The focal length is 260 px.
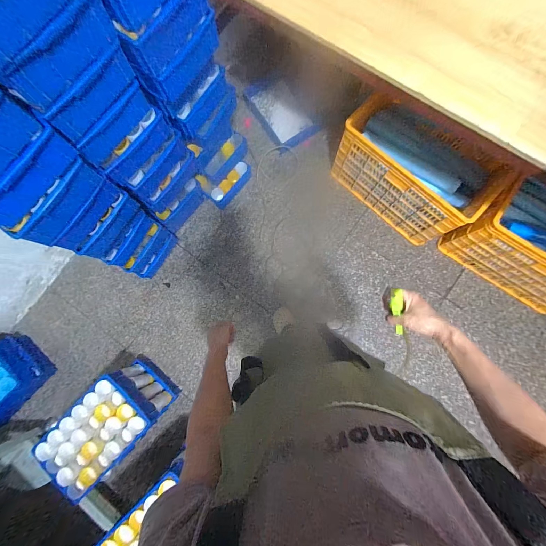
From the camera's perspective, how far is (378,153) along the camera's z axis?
3.500 feet

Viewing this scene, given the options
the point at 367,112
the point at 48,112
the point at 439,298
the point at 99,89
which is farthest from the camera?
the point at 439,298

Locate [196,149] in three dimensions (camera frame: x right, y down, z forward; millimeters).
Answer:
(-332, -537, 1133)

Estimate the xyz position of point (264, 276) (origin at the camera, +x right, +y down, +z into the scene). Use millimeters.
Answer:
(-47, 19, 1381)

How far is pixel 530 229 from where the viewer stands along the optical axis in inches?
41.48

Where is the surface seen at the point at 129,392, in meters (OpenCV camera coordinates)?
(-0.555, 0.462, 1.008)

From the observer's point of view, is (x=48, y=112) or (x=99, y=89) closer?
(x=48, y=112)

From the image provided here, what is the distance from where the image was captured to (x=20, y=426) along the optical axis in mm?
1224

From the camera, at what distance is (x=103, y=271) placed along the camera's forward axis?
1366 millimetres

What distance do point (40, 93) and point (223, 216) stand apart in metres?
0.897

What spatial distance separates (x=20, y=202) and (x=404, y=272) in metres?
1.477

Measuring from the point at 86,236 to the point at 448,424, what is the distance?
103.4cm

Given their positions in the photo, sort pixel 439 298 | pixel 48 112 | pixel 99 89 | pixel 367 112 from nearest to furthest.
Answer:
pixel 48 112 → pixel 99 89 → pixel 367 112 → pixel 439 298

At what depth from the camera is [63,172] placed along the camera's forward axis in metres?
0.674

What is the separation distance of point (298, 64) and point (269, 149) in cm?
41.0

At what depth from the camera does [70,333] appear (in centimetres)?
131.5

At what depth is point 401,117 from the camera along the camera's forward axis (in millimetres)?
1132

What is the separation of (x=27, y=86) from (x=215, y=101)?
655 millimetres

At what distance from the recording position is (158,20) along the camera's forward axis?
636mm

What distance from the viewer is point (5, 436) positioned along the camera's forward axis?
118.0 centimetres

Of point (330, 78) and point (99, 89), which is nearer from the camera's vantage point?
point (99, 89)

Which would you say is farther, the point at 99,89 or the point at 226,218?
the point at 226,218

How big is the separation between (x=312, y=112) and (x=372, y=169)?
0.511 m
